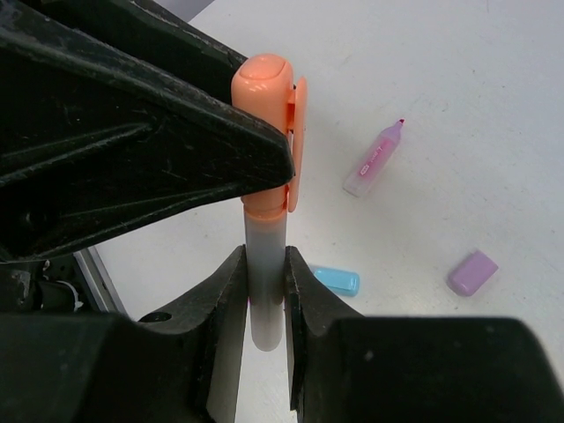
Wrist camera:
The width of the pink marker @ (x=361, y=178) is 2.5cm.
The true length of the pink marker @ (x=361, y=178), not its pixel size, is 10.4cm.
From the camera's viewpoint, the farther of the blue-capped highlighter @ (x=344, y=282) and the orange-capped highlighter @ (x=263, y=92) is the blue-capped highlighter.
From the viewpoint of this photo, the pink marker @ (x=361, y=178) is 37.7cm away.
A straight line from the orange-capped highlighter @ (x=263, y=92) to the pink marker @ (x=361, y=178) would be 30.7cm long.
